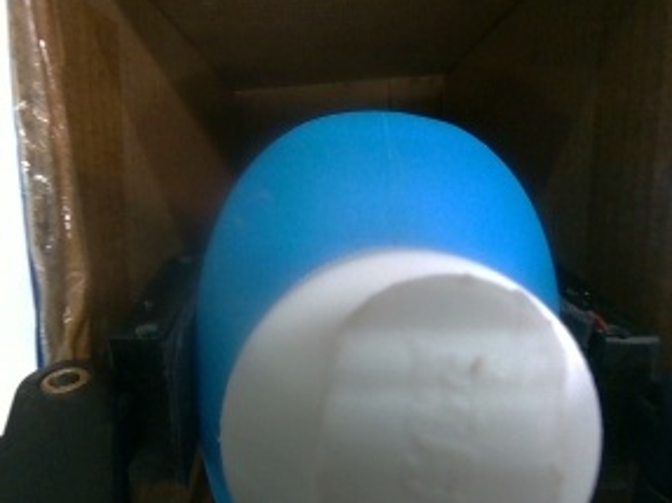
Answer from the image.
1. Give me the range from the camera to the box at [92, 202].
Approx. 8.1 centimeters
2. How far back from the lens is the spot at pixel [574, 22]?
Approx. 10.8 centimeters
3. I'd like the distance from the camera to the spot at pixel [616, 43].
Approx. 9.3 centimeters
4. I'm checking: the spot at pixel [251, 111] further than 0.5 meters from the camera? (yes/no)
No
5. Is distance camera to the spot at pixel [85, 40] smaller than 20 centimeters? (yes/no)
Yes
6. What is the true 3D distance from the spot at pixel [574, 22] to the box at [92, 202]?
Approx. 10.1 centimeters
